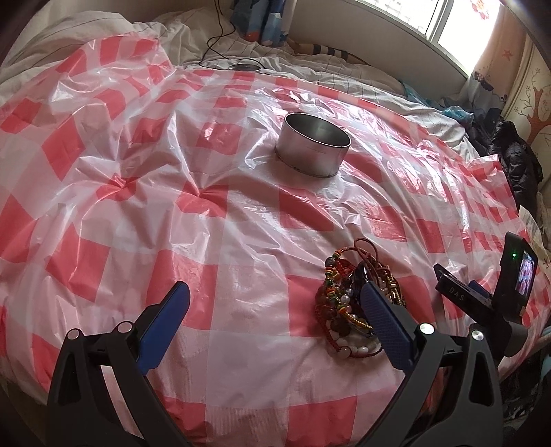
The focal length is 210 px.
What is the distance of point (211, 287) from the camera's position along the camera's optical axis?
14.8 centimetres

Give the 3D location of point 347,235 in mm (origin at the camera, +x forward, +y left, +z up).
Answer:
(217, -79, -11)

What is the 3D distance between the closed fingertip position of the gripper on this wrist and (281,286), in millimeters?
38

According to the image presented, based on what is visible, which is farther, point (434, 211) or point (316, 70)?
point (316, 70)

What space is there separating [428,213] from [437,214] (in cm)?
2.7

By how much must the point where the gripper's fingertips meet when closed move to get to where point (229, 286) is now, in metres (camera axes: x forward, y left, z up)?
(0.022, 0.032, -0.012)

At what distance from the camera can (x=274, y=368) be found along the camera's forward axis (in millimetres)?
120

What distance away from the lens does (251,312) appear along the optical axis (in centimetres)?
14.2

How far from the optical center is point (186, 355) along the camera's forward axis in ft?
0.363

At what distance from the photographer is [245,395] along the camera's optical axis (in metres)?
0.104

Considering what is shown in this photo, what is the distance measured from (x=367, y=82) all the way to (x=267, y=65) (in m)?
0.440

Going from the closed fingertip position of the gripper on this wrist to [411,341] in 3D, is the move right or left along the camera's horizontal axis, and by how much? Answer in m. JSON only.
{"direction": "right", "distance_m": 0.053}

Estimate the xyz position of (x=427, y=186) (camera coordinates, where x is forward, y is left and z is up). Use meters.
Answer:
(0.325, -0.296, 0.073)

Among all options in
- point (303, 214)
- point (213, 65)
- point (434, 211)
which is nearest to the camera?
point (303, 214)

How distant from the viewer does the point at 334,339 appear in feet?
0.475

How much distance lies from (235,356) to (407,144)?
0.604m

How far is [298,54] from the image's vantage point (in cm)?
69.9

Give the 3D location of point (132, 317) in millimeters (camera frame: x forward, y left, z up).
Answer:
(120, 103, -69)

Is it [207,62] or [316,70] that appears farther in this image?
[316,70]

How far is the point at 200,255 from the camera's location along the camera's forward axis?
164 mm

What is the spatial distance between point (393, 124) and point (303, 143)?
419 mm

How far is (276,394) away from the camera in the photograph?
109 millimetres

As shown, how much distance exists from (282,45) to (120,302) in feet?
3.340

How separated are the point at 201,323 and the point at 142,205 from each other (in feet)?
0.412

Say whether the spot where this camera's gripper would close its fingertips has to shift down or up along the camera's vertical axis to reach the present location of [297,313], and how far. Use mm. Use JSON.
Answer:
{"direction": "down", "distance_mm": 33}

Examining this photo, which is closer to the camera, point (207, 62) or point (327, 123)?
point (327, 123)

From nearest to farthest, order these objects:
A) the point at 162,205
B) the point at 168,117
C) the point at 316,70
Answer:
the point at 162,205 < the point at 168,117 < the point at 316,70
